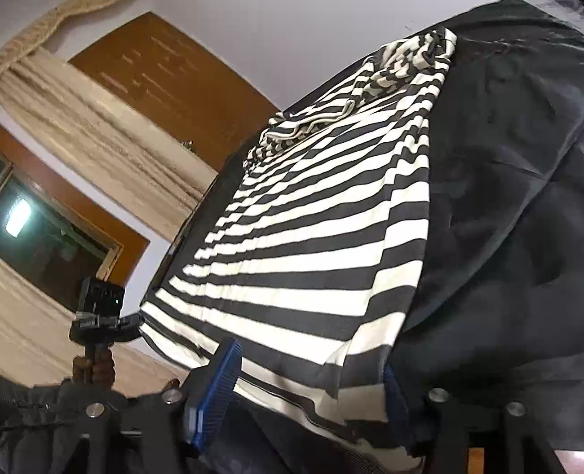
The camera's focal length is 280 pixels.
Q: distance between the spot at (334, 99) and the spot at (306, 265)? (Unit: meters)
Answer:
0.298
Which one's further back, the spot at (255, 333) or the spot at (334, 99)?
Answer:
spot at (334, 99)
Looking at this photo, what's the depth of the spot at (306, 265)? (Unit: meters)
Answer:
0.208
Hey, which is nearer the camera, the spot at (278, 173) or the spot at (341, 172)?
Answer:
spot at (341, 172)
